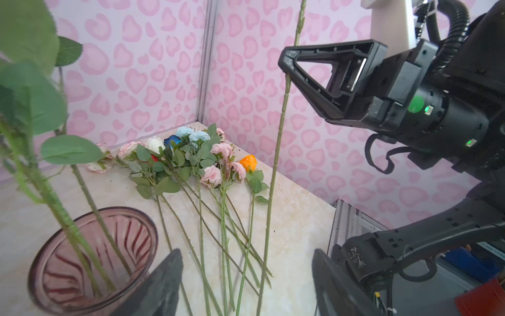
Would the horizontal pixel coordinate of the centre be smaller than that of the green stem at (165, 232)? No
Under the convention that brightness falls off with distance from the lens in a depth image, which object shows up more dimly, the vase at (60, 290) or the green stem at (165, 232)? The green stem
